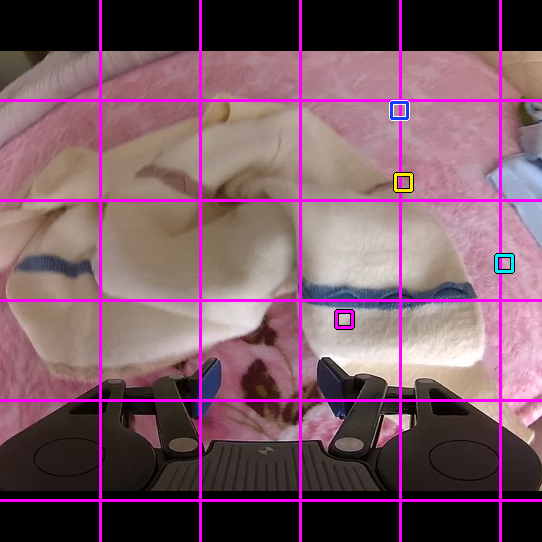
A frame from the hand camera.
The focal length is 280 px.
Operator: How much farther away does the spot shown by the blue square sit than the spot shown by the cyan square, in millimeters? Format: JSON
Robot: {"value_mm": 124}
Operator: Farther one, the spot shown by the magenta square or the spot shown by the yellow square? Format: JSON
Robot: {"value": "spot shown by the yellow square"}
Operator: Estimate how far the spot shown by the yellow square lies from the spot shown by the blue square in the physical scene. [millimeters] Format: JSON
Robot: {"value_mm": 174}
